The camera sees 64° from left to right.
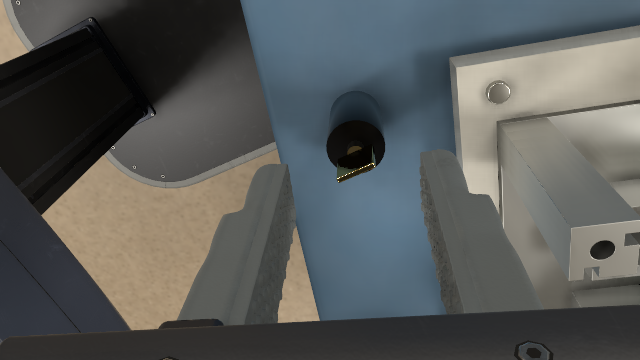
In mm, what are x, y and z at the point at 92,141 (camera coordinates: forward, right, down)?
(712, -317, -54)

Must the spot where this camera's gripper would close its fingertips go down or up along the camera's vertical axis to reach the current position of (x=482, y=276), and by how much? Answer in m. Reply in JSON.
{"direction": "down", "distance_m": 0.017}

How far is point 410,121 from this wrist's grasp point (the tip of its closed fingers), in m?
0.071

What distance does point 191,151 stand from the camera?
915mm

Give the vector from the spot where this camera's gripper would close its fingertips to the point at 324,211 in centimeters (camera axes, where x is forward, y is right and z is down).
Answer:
(8.3, -0.9, 1.4)

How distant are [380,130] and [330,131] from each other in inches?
0.73

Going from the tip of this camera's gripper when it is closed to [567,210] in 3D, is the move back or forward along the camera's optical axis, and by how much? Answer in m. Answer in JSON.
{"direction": "back", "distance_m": 0.020}

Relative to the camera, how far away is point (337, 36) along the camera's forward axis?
8.18 inches

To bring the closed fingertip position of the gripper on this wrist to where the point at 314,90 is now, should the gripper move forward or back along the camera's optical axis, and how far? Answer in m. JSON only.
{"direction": "forward", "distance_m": 0.055}

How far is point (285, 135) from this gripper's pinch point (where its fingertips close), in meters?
0.074

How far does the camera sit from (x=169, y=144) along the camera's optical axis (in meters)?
0.911

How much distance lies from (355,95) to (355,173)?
0.051 m

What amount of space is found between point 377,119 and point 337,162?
26 millimetres

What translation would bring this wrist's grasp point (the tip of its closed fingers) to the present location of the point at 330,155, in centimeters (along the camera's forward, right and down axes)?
(2.9, -0.7, -1.1)

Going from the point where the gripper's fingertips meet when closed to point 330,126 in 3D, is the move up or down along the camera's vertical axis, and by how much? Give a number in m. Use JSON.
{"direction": "up", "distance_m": 0.022}

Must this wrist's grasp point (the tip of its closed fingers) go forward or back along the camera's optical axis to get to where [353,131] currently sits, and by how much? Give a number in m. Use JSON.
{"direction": "forward", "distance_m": 0.024}

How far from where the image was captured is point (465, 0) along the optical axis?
0.651 ft

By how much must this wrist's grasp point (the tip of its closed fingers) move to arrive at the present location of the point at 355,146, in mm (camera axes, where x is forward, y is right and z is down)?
(22, 1, -14)

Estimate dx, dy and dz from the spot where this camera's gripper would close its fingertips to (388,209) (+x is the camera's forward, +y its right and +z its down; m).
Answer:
(0.081, 0.021, 0.013)

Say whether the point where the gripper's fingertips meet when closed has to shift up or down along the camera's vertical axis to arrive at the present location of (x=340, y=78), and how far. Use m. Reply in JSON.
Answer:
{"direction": "up", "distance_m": 0.044}
